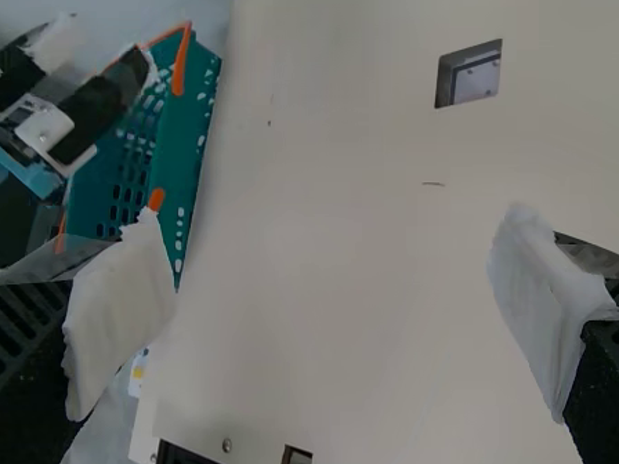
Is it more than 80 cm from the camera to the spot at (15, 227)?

yes

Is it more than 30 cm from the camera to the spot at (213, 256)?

yes

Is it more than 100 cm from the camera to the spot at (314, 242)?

no

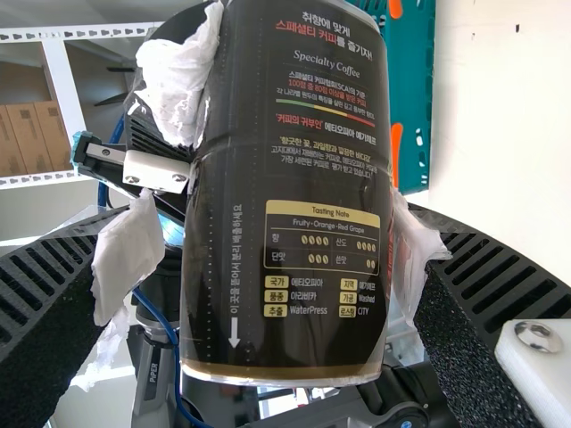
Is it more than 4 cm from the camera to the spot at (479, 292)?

yes

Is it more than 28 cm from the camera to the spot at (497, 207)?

yes

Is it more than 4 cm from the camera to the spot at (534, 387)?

yes

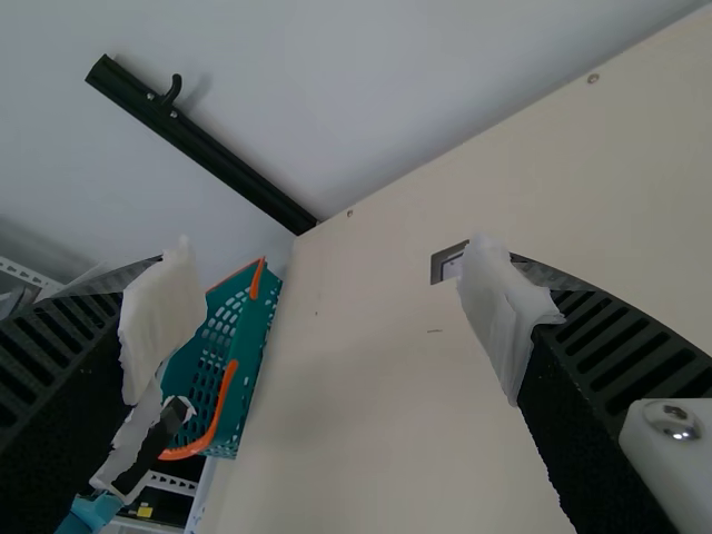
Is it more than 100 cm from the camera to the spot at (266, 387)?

no

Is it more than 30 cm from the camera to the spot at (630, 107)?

yes

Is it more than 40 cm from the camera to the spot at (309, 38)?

yes

